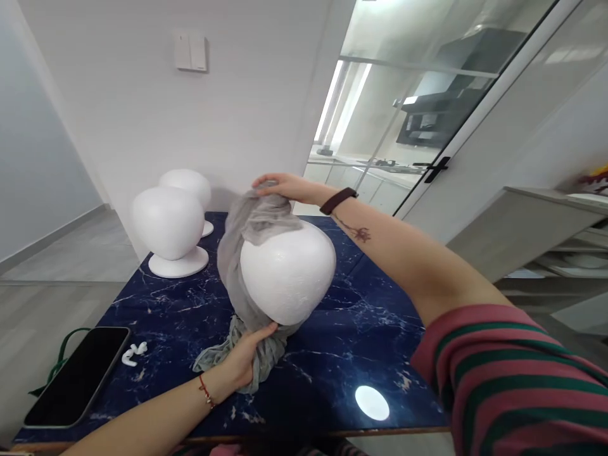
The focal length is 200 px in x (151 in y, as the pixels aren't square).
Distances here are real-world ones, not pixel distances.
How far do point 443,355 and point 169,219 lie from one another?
0.465 metres

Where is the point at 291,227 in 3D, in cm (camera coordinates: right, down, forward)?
(-1.9, -0.1, 29.3)

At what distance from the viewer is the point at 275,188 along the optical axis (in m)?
0.345

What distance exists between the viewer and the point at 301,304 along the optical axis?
0.959 feet

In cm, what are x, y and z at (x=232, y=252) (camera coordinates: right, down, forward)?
(-14.0, 6.4, 36.8)

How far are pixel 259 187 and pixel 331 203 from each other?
147 mm

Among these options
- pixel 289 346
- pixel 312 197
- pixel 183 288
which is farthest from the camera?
pixel 183 288

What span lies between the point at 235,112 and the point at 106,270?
1609 millimetres

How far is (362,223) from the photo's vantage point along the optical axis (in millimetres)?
302

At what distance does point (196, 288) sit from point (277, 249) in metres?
0.320

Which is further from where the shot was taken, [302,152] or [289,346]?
[302,152]

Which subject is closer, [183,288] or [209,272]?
[183,288]

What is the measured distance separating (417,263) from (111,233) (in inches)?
87.47

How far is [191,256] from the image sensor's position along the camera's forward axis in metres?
0.474

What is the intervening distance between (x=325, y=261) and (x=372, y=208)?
0.116 meters

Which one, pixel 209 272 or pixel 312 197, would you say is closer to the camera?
pixel 312 197

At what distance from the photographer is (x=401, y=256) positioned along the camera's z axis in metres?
0.280

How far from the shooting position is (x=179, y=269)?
17.75 inches

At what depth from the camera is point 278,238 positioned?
284 millimetres

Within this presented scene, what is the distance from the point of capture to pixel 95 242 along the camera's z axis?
4.450 ft

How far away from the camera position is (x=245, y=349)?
29.6 cm

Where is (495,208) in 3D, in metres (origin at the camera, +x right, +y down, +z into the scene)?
(0.864, -0.120, 1.187)

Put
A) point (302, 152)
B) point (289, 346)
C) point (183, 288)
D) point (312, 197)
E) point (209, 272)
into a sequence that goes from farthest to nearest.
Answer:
point (302, 152), point (209, 272), point (183, 288), point (289, 346), point (312, 197)
